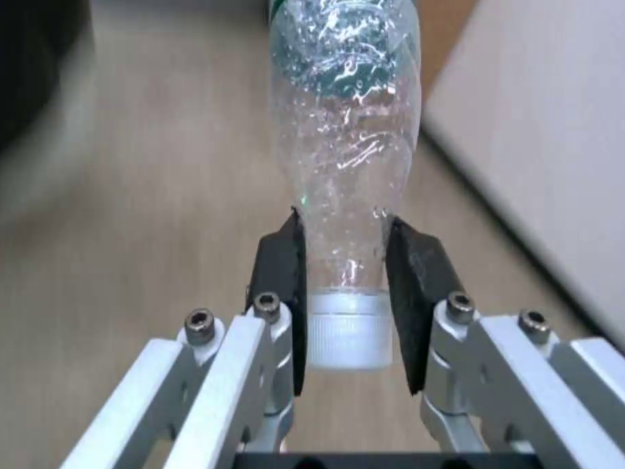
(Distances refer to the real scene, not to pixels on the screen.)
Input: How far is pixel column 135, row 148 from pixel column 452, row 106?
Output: 849 mm
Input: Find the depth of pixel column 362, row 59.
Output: 115 mm
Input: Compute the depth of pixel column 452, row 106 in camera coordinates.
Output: 990 mm
